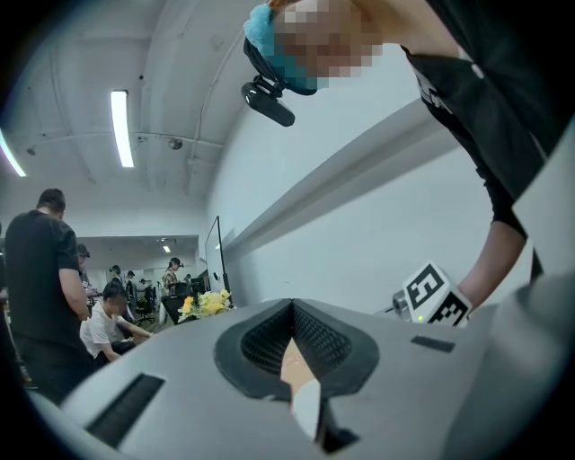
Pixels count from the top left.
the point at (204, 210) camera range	291 centimetres.
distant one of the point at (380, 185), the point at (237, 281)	The point at (237, 281).
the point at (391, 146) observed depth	44 centimetres.
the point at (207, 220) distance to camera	262 centimetres.
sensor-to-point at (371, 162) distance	51 centimetres.
